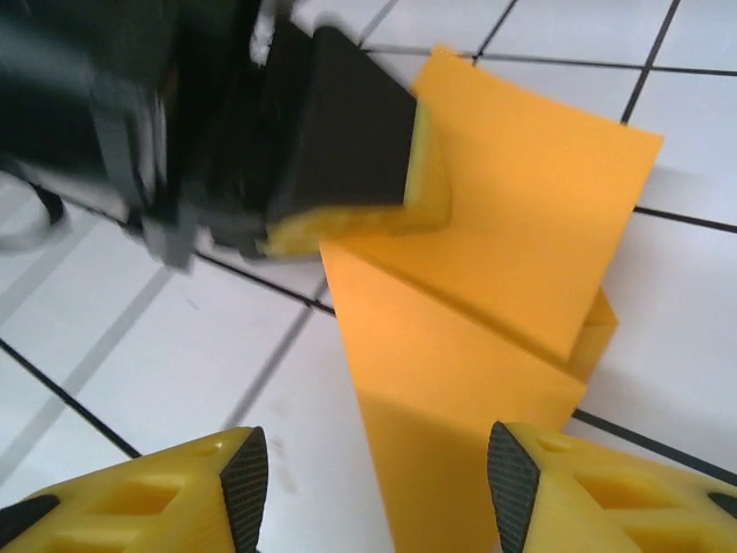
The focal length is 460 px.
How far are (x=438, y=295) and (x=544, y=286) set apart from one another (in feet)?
0.12

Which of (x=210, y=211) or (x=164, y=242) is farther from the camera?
(x=164, y=242)

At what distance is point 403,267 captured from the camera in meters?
0.15

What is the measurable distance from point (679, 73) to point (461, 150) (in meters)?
0.16

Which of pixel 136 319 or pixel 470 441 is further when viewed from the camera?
pixel 136 319

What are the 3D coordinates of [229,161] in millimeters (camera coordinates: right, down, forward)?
(-34, -30, 113)

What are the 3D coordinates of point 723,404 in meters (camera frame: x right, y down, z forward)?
(0.122, 0.042, 0.154)

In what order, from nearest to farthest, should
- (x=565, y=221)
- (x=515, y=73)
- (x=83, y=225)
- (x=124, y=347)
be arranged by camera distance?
(x=565, y=221) → (x=124, y=347) → (x=515, y=73) → (x=83, y=225)

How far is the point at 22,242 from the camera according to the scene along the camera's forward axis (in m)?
0.33

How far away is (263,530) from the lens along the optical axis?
0.17 metres

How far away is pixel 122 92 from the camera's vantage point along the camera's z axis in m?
0.08

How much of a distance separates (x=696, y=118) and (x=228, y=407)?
264 millimetres

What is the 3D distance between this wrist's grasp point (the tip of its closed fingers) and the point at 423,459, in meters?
0.05

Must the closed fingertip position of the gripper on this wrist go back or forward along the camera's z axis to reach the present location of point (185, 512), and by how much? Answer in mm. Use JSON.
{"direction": "back", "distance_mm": 32}

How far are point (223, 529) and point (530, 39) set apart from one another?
1.048 ft

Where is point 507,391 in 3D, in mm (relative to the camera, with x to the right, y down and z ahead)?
(41, 32, 133)

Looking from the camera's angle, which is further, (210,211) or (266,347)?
(266,347)

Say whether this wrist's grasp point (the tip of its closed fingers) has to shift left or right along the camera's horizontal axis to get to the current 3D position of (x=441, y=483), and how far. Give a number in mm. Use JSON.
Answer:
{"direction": "right", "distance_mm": 20}

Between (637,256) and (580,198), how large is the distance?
5.2cm

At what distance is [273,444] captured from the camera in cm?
19.1

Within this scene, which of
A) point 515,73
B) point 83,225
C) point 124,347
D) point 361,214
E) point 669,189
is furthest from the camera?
point 83,225

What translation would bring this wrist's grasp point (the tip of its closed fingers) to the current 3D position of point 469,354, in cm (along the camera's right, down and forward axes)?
(2.8, -1.3, 4.2)

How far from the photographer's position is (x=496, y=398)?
133 millimetres

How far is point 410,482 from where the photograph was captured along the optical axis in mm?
135

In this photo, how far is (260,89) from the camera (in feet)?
0.39

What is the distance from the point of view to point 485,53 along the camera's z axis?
29.6cm

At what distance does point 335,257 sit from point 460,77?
0.302 feet
